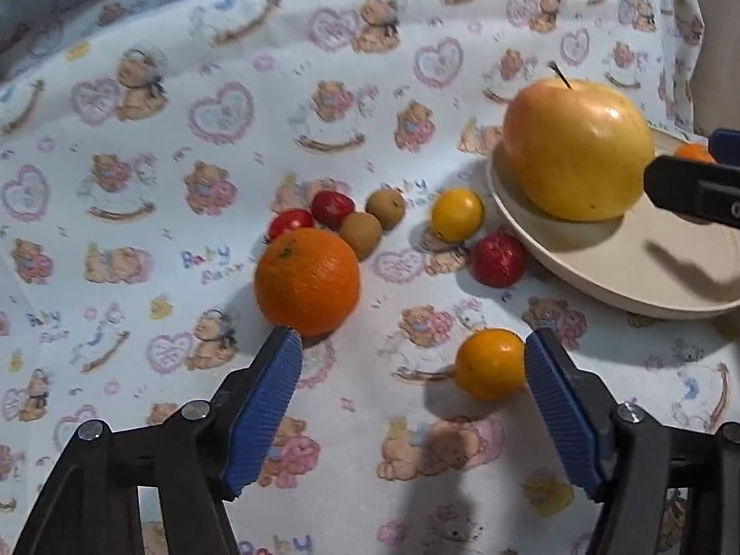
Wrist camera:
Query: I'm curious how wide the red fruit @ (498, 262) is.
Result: Around 2.7 cm, I'd say.
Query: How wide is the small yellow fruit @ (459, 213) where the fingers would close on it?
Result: Around 2.8 cm, I'd say.
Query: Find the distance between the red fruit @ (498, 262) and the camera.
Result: Approximately 18.3 cm.
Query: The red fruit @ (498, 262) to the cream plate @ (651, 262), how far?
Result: Somewhere around 9.3 cm.
